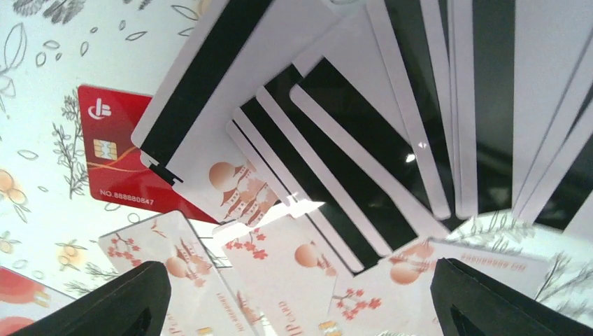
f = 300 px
Prompt: If the gripper shifted slightly right, as seen from its camera, would its distance to the red-circled card at <126, 185> become smaller or larger?
[A] smaller
[B] larger
Response: [B]

Prompt: Ranking the objects by how close they appear to the image's bottom edge, closest first, does the pale blossom-print VIP card at <159, 239> rank above the red-circled card at <126, 185>?
[A] no
[B] yes
Response: [B]

Prompt: Suppose a toy car drives from the red-circled card at <126, 185> straight to the photo's right side. Does it have to cross the middle of the photo?
[A] no
[B] yes
Response: [B]

Prompt: In the camera image, which side of the pale blossom-print VIP card at <159, 239>, left or right, is the one farther from the gripper?
[A] right
[B] left
Response: [B]

Prompt: If a horizontal line swept down the image from its top edge, which would it touch first, the pale blossom-print VIP card at <159, 239> or the red-circled card at <126, 185>?
[A] the pale blossom-print VIP card
[B] the red-circled card
Response: [B]

Prompt: If the robot turned its wrist camera as little as possible so that the pale blossom-print VIP card at <159, 239> just slipped out of view, would it turn right or left?
[A] left
[B] right
Response: [B]

